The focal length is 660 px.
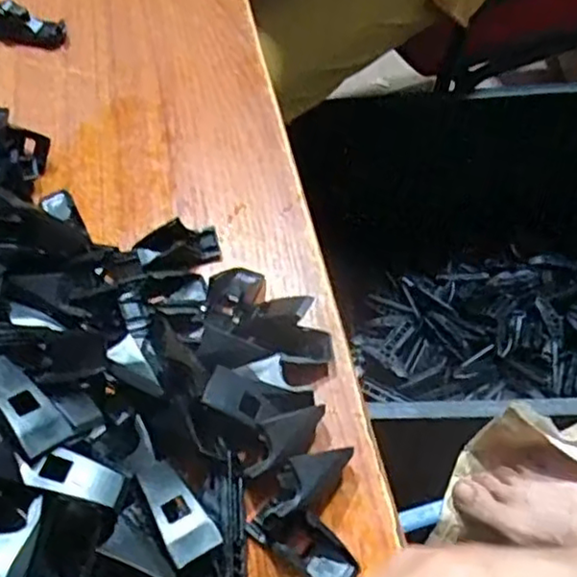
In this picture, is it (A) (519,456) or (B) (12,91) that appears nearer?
(B) (12,91)

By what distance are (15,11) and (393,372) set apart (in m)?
0.56

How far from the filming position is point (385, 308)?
875 millimetres

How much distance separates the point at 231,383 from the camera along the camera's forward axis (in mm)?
252

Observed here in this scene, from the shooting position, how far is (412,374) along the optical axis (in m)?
0.80

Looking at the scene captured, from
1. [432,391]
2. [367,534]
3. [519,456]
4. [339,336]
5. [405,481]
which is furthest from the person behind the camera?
[432,391]

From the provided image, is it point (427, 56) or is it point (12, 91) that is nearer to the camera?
point (12, 91)

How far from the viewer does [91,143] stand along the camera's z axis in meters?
0.37

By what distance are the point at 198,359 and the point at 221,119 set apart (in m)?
0.17

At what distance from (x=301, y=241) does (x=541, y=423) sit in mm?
303

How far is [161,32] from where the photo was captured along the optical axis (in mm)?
425

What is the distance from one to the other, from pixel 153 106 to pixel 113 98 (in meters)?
0.03

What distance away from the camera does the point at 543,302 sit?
34.66 inches

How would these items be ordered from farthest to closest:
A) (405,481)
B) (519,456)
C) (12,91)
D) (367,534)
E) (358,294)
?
(358,294)
(405,481)
(519,456)
(12,91)
(367,534)

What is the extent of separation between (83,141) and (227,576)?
253mm

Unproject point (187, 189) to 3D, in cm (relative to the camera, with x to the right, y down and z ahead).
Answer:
(-5.3, -5.2, 34.9)

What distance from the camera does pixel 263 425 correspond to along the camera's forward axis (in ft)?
0.82

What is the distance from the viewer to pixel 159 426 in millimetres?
252

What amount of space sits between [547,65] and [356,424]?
0.77 meters

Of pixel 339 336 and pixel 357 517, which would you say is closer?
pixel 357 517

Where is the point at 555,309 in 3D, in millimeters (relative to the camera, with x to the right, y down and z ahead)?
(346, 28, 876)

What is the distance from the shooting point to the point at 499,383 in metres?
0.80

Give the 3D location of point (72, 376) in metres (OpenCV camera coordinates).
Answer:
(-0.080, 0.033, 0.242)
